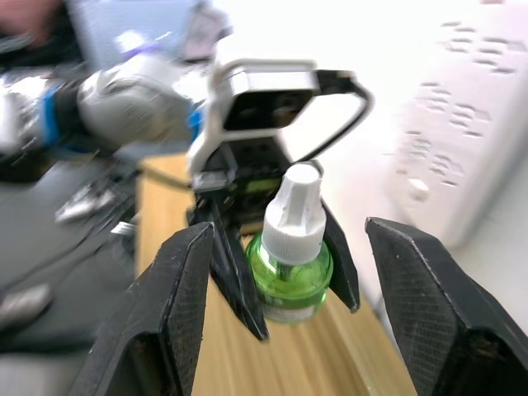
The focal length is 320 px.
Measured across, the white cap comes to 24 mm.
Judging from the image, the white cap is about 42 mm long.
